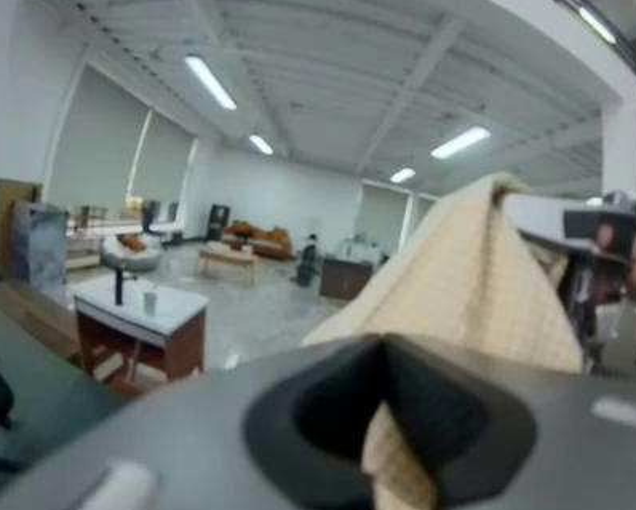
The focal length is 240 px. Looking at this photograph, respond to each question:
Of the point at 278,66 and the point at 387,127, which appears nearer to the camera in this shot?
the point at 278,66

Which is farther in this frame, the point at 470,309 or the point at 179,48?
the point at 179,48

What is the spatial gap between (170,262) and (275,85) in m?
3.295

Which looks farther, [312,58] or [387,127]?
[387,127]

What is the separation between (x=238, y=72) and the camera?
2.431m

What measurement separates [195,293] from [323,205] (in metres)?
3.178

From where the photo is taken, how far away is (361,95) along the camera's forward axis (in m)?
2.469

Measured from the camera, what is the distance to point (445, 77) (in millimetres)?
1673

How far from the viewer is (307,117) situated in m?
3.560

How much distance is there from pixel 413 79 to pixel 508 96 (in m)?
1.034

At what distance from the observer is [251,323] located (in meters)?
2.764

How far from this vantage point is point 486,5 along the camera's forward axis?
634 mm

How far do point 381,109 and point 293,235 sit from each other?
134.23 inches

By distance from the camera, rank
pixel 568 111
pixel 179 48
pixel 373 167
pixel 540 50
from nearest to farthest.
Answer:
1. pixel 540 50
2. pixel 568 111
3. pixel 179 48
4. pixel 373 167

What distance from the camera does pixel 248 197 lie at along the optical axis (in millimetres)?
5458

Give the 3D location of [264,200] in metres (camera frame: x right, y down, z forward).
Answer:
(-1.231, -1.197, 5.423)

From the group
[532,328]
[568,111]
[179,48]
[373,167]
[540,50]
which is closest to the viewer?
[532,328]

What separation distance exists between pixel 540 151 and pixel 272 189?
5085 mm

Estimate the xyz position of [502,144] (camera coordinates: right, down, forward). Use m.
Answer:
(2.598, -1.547, 2.528)

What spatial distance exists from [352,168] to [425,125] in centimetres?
231.3

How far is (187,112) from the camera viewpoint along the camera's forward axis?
13.699ft

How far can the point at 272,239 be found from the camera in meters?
5.619

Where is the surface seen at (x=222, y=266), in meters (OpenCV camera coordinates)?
(-1.777, 0.231, 4.580)
